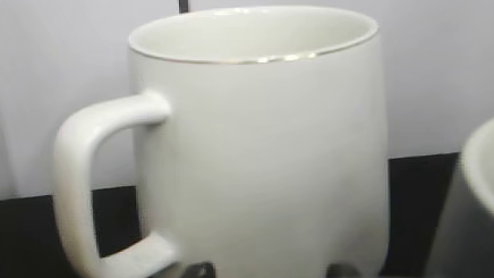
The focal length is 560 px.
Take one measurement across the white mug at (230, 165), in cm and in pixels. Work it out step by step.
True size ≈ 10.3 cm
Edge pixels: (55, 170), (385, 162)
Apparent size = √((385 - 55)² + (170 - 162)²) = 330 px
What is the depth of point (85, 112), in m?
0.152
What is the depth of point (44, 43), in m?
0.248
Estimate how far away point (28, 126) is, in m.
0.260
